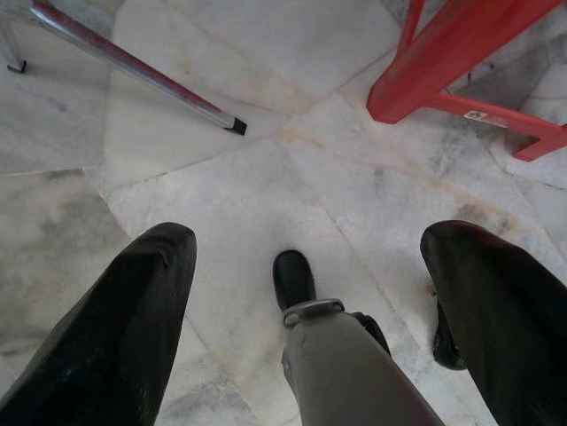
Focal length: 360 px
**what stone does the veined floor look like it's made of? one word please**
marble

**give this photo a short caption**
looking down past black gripper fingers at furniture legs

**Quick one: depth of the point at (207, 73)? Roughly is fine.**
65 centimetres

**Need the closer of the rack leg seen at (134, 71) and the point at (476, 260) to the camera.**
the point at (476, 260)

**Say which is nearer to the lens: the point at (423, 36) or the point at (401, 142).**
the point at (423, 36)

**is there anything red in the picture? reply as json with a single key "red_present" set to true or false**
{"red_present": true}

